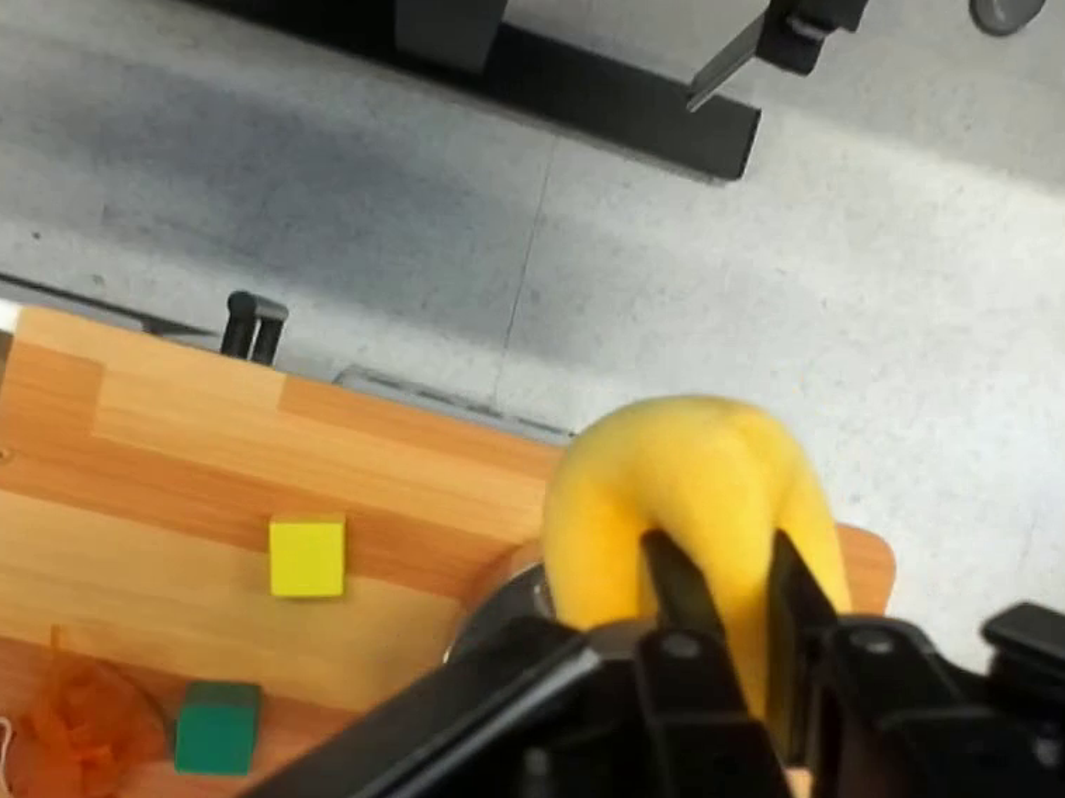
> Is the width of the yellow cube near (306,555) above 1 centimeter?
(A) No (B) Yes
B
